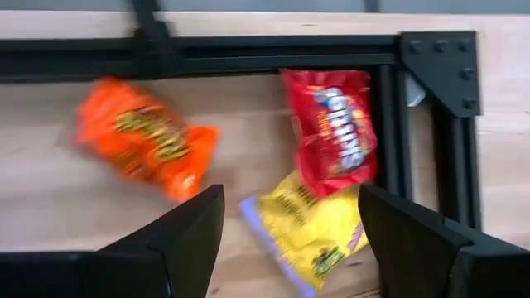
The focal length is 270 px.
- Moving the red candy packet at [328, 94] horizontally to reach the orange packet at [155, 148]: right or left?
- left
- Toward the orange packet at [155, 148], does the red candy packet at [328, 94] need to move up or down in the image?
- down
